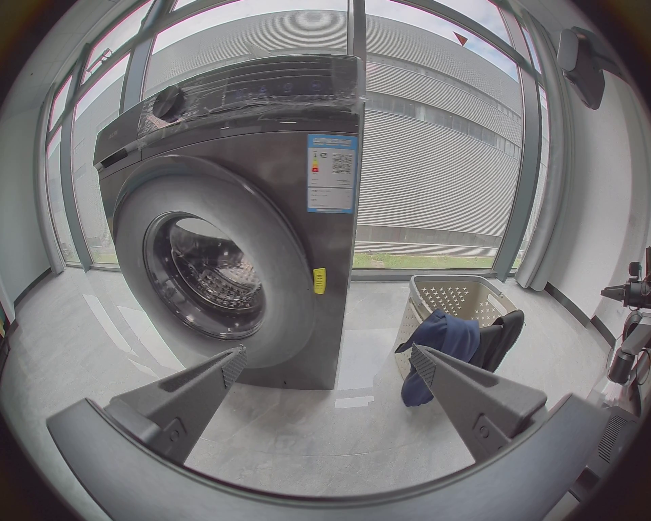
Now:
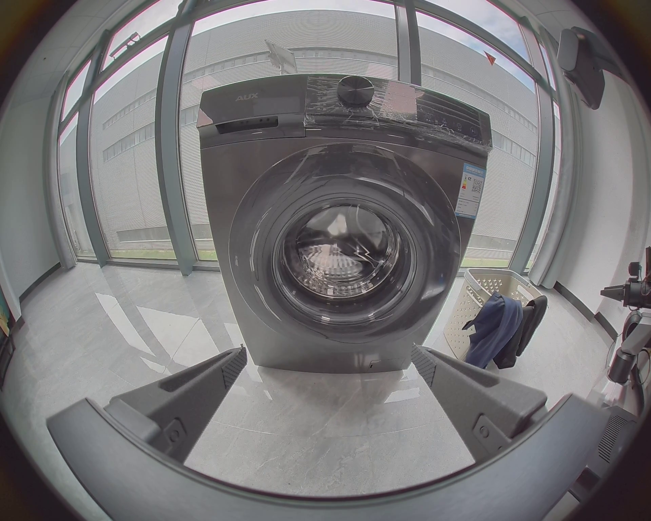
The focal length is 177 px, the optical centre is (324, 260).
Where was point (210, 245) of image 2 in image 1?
hidden
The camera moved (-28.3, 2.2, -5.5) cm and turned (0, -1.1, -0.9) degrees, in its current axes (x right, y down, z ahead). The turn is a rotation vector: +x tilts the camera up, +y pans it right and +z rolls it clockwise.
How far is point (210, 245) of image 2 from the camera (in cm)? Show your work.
Same point in image 1: hidden, so can't triangulate
Estimated depth ≈ 118.4 cm
